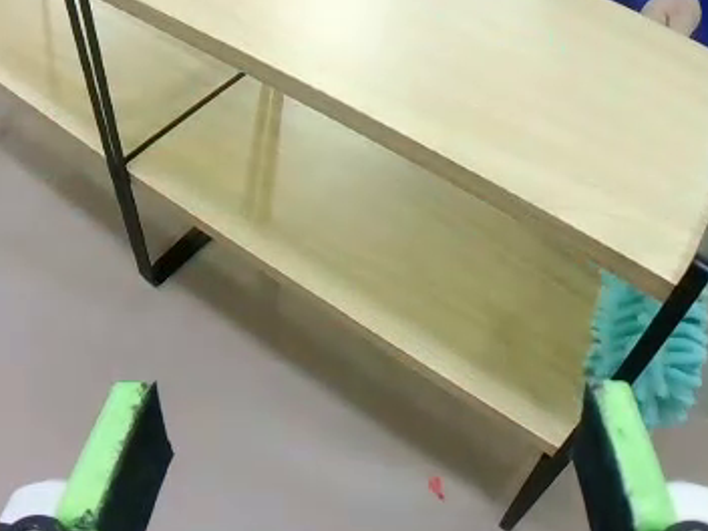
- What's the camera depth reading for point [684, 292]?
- 302 millimetres
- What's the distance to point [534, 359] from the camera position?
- 477 millimetres
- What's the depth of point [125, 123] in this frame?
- 596 millimetres
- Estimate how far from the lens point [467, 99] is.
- 363 millimetres
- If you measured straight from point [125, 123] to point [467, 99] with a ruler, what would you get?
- 347 millimetres
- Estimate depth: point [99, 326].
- 658 millimetres
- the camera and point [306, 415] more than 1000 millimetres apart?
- no
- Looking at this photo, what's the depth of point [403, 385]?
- 643 millimetres
